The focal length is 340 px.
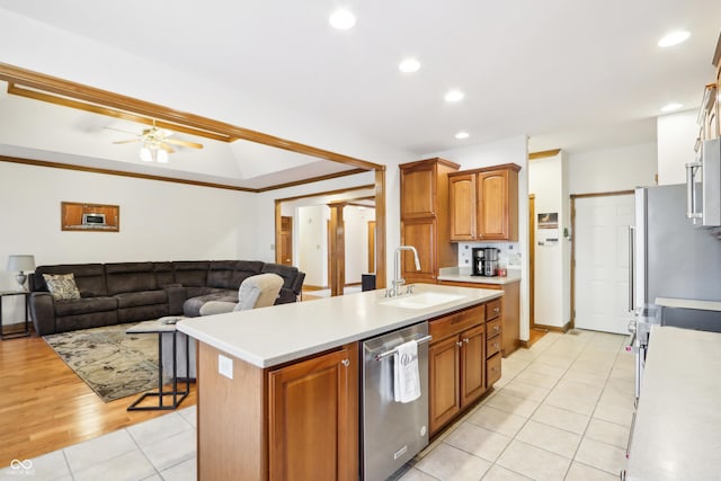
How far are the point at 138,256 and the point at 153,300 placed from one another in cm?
119

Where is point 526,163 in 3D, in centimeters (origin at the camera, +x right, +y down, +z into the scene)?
(212, -98, 436)

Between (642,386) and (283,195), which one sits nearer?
(642,386)

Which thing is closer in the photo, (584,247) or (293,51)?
(293,51)

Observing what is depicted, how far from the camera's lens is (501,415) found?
2.67 metres

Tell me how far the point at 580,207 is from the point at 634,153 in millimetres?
971

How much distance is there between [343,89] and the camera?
3.08 meters

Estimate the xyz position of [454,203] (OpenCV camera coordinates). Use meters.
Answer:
(1.27, -0.50, 4.64)

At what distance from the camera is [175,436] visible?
7.76 ft

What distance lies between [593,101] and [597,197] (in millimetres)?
2266

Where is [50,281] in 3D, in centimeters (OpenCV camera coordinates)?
(-460, 60, 508)

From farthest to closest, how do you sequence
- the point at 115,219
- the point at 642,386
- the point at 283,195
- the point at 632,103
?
1. the point at 283,195
2. the point at 115,219
3. the point at 632,103
4. the point at 642,386

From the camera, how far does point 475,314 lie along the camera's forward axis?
2660 millimetres

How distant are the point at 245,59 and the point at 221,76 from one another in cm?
38

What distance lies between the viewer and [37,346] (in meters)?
4.37

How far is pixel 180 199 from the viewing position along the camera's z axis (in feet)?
23.4

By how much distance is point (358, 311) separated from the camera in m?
2.15

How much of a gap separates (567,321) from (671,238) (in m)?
3.09

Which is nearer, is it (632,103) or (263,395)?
(263,395)

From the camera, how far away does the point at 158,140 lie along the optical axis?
15.2 feet

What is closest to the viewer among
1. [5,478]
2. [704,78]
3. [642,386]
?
[642,386]

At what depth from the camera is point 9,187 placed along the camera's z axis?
520cm

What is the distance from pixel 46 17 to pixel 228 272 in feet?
17.7
